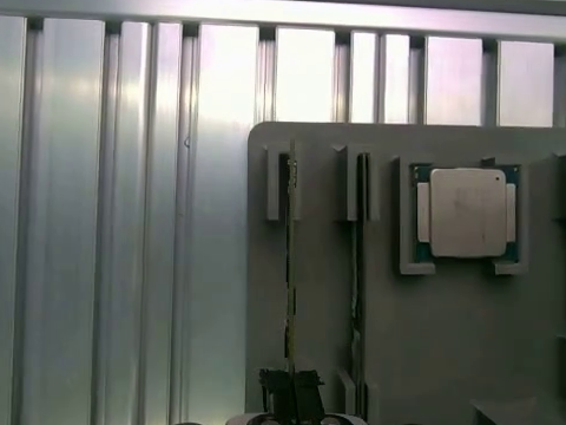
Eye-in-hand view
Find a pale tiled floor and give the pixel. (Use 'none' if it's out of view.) none
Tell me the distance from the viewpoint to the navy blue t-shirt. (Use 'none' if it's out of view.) none
Locate a silver processor and estimate the distance from the camera (millimeters). (Use 'none' if it's out of view.) column 466, row 213, 225 millimetres
